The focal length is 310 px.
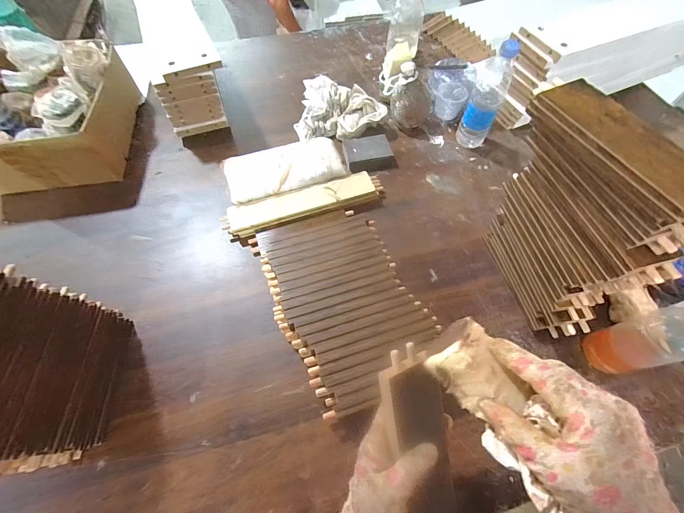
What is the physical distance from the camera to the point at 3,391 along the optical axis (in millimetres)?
312

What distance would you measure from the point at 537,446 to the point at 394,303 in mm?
256

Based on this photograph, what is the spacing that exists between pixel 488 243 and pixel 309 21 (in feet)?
6.154

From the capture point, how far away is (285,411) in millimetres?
446

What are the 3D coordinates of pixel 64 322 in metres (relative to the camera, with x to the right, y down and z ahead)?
(-0.342, 0.081, 0.379)

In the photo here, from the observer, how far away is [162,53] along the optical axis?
1.958ft

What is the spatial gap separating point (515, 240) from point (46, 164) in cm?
84.6

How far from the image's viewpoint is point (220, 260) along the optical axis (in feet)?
1.871

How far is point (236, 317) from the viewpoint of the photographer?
1.693ft

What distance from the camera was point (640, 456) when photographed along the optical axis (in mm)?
201

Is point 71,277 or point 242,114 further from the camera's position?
point 242,114

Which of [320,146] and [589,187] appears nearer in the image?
[589,187]

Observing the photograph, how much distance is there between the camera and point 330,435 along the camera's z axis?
0.429m

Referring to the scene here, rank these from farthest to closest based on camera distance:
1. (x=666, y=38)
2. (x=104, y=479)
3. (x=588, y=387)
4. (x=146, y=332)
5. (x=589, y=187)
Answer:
(x=666, y=38) > (x=146, y=332) > (x=104, y=479) > (x=589, y=187) > (x=588, y=387)

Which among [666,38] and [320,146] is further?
[666,38]

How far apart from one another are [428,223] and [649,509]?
47.3 centimetres

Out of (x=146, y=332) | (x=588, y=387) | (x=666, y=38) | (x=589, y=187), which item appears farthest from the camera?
(x=666, y=38)

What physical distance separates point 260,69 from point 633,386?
1.010m

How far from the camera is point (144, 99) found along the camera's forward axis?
2.439 ft

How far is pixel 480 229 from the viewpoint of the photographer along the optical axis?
60.4cm

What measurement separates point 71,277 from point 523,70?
93.9cm

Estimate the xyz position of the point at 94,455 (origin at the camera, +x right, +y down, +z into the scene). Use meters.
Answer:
(-0.337, 0.271, 0.419)

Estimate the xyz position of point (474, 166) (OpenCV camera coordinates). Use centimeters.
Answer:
(28.9, -19.7, 67.7)
